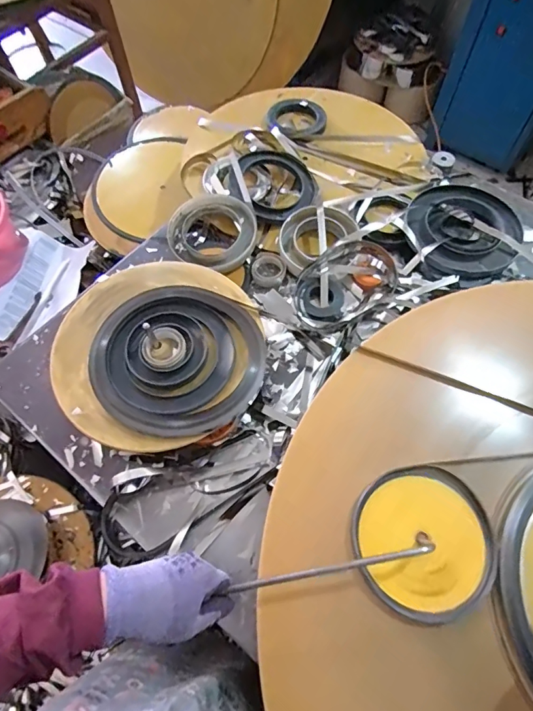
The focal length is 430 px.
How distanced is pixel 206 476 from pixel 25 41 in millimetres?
2287

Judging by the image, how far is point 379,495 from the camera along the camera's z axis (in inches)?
20.06

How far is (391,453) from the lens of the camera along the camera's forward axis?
52.6 centimetres

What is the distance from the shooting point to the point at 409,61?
1.807 metres

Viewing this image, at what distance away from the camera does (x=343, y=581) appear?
47.7cm

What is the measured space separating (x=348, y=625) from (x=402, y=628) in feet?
0.185

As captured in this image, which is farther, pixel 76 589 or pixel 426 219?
pixel 426 219

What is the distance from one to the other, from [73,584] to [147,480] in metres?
0.217

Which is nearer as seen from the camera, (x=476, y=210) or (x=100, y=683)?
(x=100, y=683)

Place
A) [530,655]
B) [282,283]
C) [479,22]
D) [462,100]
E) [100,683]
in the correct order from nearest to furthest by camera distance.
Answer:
1. [530,655]
2. [100,683]
3. [282,283]
4. [479,22]
5. [462,100]

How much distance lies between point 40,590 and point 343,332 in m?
0.493

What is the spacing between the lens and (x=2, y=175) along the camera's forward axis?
1.017 meters

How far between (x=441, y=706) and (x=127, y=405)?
0.465m

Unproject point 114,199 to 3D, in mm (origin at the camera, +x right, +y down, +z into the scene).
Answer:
(-327, -336, 937)

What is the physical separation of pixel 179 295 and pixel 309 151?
433 millimetres

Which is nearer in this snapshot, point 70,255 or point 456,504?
point 456,504

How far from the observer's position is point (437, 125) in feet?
5.911

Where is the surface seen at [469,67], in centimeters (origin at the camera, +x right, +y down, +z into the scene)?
(75.9, -107.7, 162.7)

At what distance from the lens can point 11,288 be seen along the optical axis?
907 millimetres

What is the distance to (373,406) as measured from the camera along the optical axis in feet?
1.798

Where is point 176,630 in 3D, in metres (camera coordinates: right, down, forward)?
(-0.076, 0.232, 0.367)

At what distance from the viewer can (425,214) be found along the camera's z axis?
0.747m

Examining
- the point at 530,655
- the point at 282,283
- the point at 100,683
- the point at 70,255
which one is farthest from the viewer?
the point at 70,255
